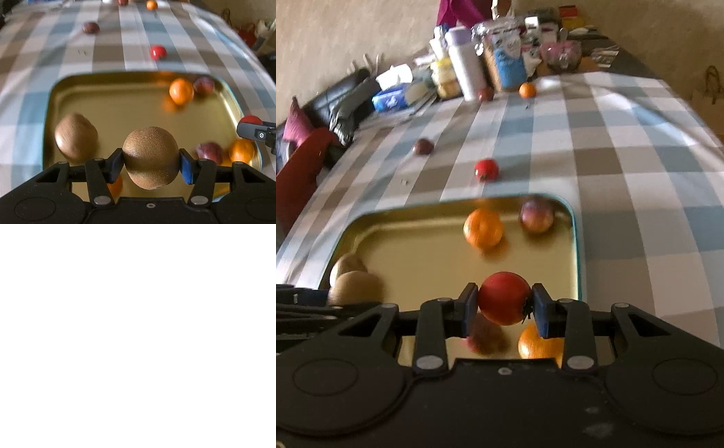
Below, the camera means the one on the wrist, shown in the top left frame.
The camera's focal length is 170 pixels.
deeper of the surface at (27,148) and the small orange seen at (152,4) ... The small orange seen at (152,4)
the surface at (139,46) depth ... 35.1 cm
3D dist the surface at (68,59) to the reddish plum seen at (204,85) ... 26.6 cm
